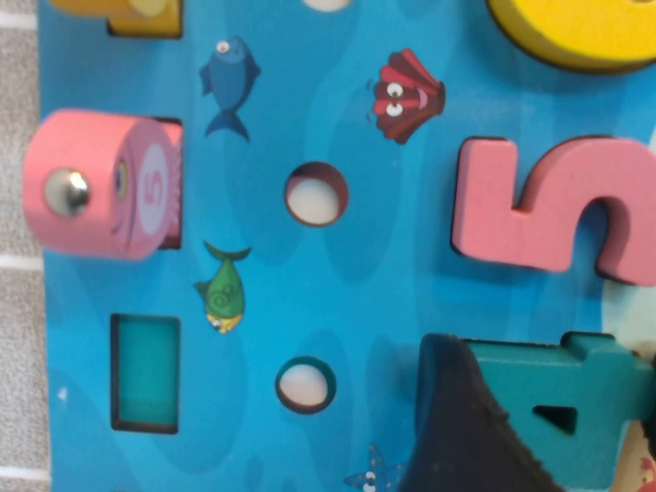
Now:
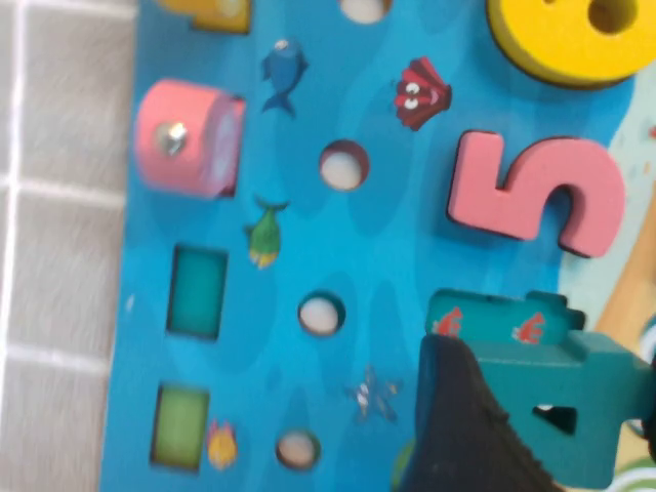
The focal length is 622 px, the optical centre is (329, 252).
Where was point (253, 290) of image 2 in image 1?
[216, 363]
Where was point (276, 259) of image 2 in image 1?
[241, 322]
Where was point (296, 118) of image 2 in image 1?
[250, 140]
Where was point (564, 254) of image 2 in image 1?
[605, 284]
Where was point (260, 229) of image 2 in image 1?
[217, 285]
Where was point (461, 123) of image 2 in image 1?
[461, 129]
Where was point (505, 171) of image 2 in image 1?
[521, 186]
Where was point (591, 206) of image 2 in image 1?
[636, 221]
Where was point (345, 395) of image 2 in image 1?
[347, 484]
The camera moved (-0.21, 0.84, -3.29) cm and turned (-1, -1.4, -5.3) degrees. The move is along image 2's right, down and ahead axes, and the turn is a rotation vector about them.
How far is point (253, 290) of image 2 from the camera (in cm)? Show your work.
Match in image 1: (216, 363)
Lens distortion: small
Corrected for the turn = (216, 363) rotated by (1, 1.4, 5.3) degrees = (223, 341)
Disparity in y = 341 - 290 = 51 px
Pixels from centre = 341 - 252 = 89 px
Depth = (focal length * move down - pixels from centre * move ahead) / disparity = (622 * 0.84 - 89 * (-3.29)) / 51 = (522.48 - (-292.81)) / 51 = 815.29 / 51 = 16.0 cm
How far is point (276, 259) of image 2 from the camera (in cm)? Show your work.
Match in image 1: (241, 322)
Lens distortion: small
Corrected for the turn = (241, 322) rotated by (1, 1.4, 5.3) degrees = (251, 303)
Disparity in y = 303 - 259 = 44 px
Pixels from centre = 303 - 252 = 51 px
Depth = (focal length * move down - pixels from centre * move ahead) / disparity = (622 * 0.84 - 51 * (-3.29)) / 44 = (522.48 - (-167.79)) / 44 = 690.27 / 44 = 15.7 cm
